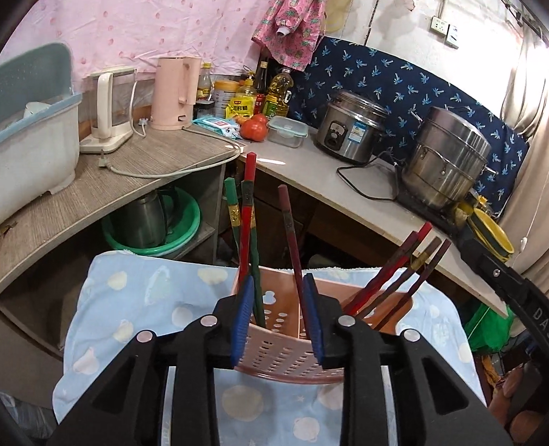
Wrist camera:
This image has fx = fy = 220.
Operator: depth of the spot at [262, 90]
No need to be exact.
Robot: 0.87 meters
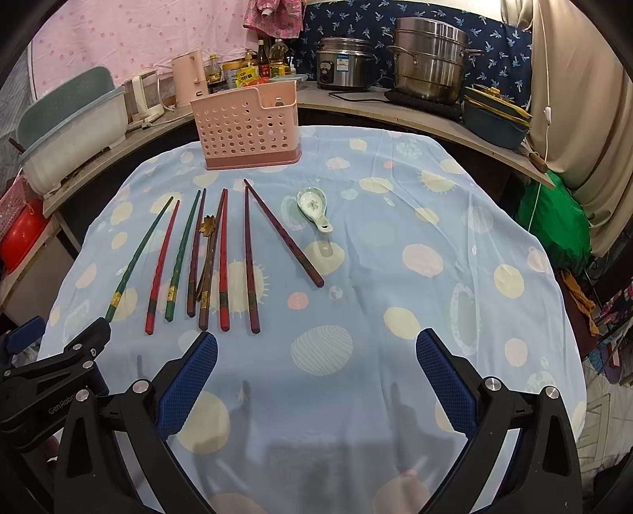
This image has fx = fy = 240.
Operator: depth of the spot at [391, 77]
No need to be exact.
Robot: 0.94 meters
